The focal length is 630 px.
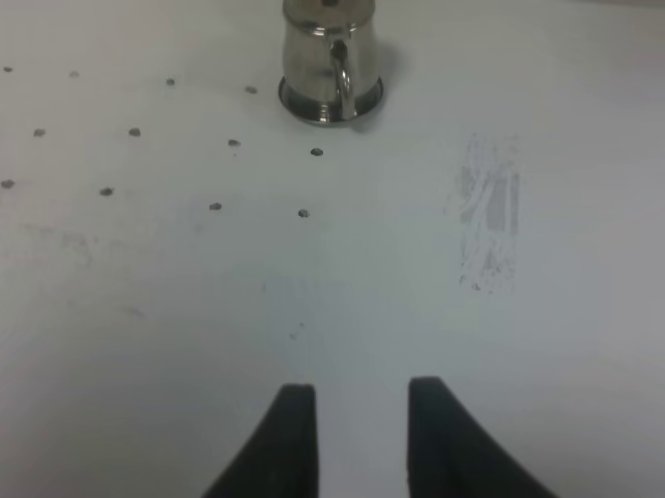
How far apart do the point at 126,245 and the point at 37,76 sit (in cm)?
22.3

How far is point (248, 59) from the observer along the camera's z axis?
57.9cm

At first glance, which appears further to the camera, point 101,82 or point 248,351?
point 101,82

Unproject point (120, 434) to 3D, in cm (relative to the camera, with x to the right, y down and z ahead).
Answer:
(-12.5, 10.7, 37.0)

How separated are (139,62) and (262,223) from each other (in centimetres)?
22.5

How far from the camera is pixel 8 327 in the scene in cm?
41.5

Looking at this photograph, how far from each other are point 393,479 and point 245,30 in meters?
0.436

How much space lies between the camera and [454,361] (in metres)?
0.397

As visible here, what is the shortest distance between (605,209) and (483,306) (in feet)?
0.438

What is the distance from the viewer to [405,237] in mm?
458

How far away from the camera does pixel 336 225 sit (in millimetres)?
465

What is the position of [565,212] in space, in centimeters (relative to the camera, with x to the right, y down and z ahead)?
(17.1, -2.8, 47.2)

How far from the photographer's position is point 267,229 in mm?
463

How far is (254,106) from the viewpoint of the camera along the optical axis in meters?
0.542

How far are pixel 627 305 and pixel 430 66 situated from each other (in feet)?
0.908

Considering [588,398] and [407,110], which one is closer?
[588,398]

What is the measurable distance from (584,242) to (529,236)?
3.8 cm

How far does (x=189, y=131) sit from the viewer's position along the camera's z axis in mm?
525

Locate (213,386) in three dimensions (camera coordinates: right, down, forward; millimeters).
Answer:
(-74, 84, 388)

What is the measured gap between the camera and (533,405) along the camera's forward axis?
38.0cm
